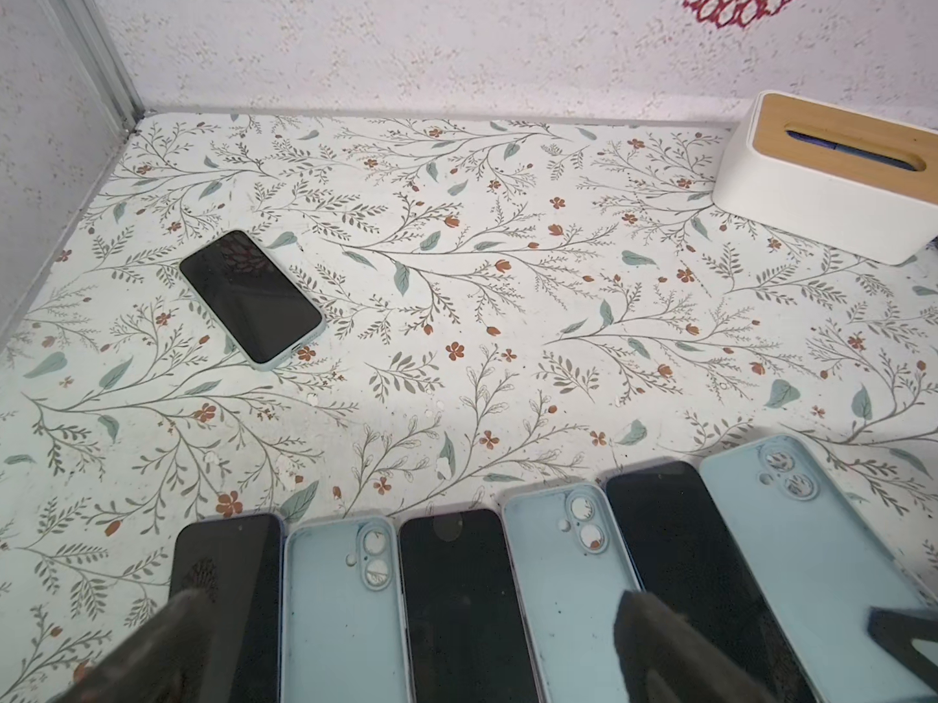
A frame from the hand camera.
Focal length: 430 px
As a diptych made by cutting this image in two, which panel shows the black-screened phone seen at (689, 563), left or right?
right

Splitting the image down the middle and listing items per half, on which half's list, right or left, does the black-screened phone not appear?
left

